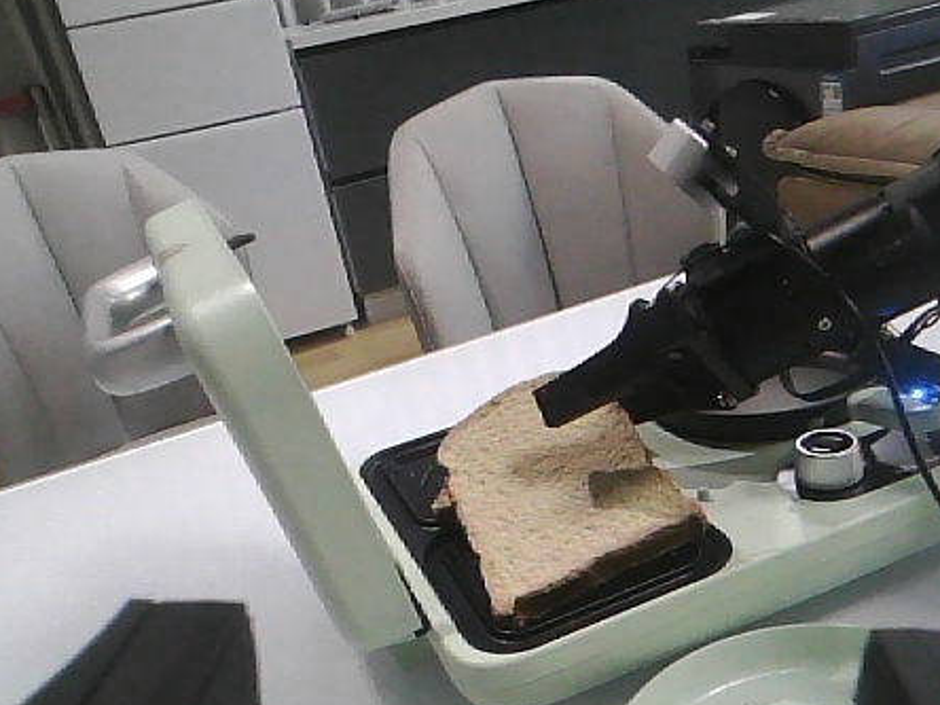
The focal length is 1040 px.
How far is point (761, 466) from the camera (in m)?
0.56
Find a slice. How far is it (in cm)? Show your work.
Pixel: (562, 509)
Endpoints: (467, 534), (642, 443)
Apparent span = √((642 − 467)² + (534 − 443)²) = 197 px
Actual span ≈ 10.1 cm
Distance from the camera = focal length × actual span / apparent span = 1040 × 10.1 / 197 = 53.3 cm
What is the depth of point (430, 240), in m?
1.37
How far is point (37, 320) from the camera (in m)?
1.59
